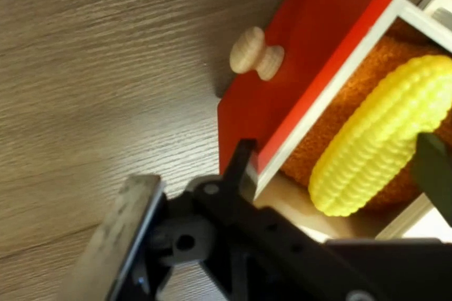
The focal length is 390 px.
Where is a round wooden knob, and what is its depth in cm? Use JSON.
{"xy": [258, 57], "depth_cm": 19.1}
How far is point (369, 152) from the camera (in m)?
0.17
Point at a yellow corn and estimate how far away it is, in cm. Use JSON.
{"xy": [405, 107], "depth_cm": 16.1}
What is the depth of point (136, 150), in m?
0.26
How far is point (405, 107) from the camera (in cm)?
16.1
